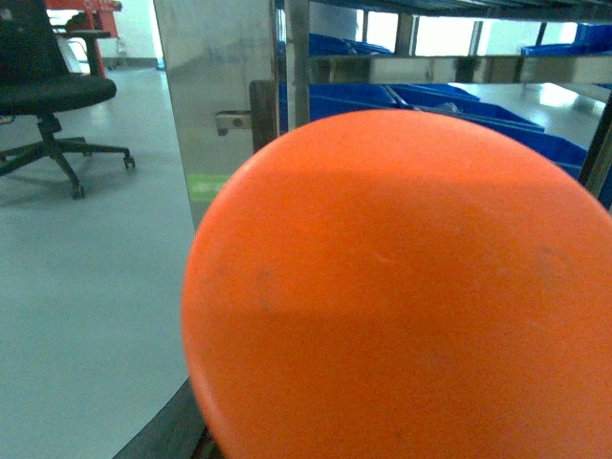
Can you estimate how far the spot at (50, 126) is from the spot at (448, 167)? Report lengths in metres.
2.019 metres

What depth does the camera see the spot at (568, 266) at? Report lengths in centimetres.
6.0 centimetres

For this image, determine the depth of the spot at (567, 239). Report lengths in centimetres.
6.1 centimetres

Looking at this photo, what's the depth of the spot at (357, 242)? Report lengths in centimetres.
6.2 centimetres

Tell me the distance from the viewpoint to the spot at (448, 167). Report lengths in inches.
2.6 inches

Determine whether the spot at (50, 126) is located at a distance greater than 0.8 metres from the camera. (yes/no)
Yes

